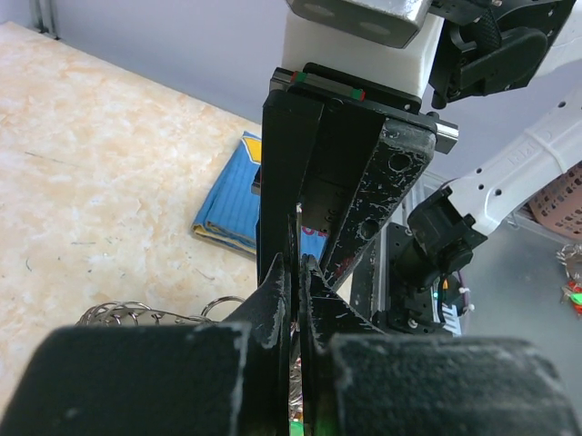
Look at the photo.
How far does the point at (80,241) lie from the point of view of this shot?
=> 40.4 centimetres
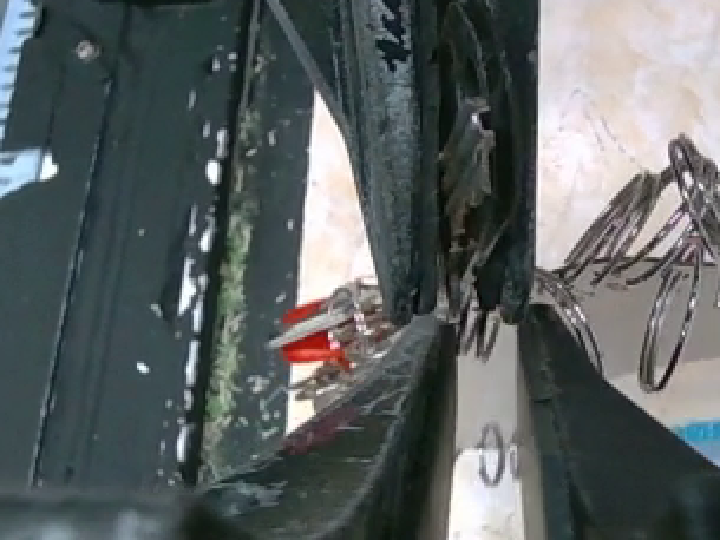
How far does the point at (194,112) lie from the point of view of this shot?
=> 46.3 centimetres
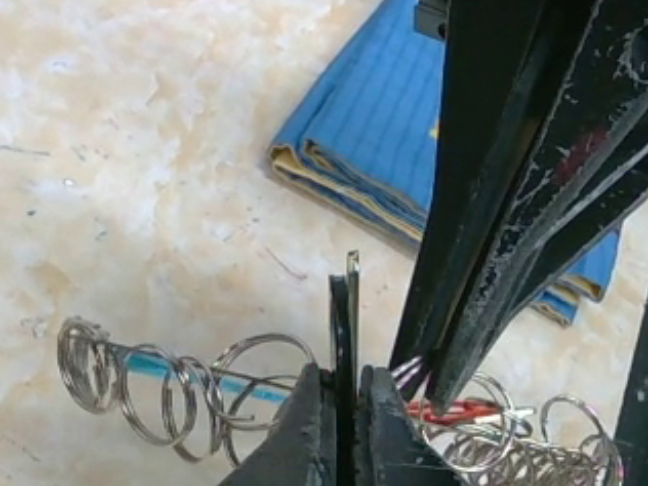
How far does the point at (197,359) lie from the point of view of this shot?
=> 36.2 centimetres
